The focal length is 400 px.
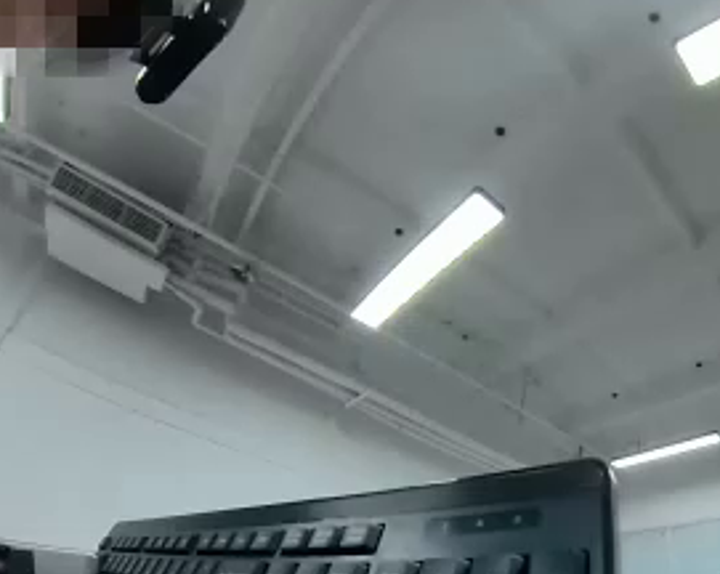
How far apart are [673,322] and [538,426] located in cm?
201.5

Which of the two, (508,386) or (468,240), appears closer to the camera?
(468,240)

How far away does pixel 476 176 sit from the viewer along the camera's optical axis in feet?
8.747

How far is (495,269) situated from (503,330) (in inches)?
30.96

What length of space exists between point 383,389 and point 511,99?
99.52 inches

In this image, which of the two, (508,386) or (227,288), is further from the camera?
(508,386)

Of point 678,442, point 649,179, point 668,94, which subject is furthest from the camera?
point 678,442

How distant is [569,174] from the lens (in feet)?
8.016

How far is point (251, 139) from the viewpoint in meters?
2.861

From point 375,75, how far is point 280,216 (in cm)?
131.7

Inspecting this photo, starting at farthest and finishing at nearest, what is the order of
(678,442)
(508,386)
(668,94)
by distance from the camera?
1. (508,386)
2. (678,442)
3. (668,94)

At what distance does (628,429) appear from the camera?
386.6 centimetres

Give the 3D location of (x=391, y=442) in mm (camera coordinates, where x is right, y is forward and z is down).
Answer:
(243, 3646, 1428)

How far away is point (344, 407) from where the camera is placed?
363.1cm

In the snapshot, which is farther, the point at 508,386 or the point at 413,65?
the point at 508,386

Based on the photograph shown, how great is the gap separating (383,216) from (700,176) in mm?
2176

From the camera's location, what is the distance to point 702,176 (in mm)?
2067

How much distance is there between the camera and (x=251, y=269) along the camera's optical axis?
2655 millimetres

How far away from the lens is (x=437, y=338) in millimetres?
3891

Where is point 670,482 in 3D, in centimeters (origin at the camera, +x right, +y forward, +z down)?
(356.6, 334.5, 213.2)

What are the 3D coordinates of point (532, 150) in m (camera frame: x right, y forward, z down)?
(0.990, 2.428, -0.900)

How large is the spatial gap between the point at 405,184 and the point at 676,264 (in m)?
2.030

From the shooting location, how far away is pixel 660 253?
8.332 ft
